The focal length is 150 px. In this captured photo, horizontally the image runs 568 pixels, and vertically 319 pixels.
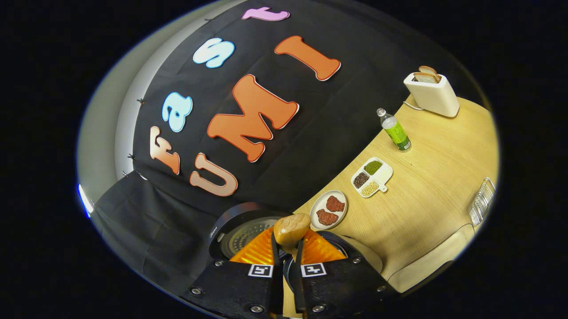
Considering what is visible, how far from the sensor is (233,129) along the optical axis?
0.62 m

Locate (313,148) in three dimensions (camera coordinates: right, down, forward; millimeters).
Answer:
(138, -82, 684)

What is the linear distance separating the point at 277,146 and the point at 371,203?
50.4 centimetres

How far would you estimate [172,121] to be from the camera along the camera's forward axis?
586 millimetres

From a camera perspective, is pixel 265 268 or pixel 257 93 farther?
pixel 257 93

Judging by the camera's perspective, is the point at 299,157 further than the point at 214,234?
Yes

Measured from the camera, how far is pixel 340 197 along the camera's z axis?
1.882 ft

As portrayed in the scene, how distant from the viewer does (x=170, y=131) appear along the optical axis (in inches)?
24.19

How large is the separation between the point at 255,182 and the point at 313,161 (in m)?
0.35

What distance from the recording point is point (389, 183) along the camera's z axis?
1.310ft

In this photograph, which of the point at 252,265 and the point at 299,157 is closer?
the point at 252,265

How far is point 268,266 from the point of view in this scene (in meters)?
0.07

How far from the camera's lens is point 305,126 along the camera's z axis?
0.63 meters

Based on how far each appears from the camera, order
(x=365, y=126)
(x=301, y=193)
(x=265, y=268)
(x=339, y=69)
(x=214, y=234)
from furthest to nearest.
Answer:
(x=301, y=193)
(x=365, y=126)
(x=339, y=69)
(x=214, y=234)
(x=265, y=268)

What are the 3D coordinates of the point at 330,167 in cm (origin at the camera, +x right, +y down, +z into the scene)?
(24.6, 3.0, 73.9)

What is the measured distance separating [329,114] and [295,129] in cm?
18.3

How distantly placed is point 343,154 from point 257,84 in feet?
1.91

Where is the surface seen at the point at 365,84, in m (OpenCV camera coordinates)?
(0.397, -0.438, 0.510)

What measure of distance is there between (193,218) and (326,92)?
121.7 centimetres

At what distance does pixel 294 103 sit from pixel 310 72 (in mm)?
187

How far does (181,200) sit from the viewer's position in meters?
0.85

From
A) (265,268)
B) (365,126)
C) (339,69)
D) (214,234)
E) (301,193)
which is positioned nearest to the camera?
(265,268)

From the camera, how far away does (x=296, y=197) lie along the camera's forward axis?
0.84 meters
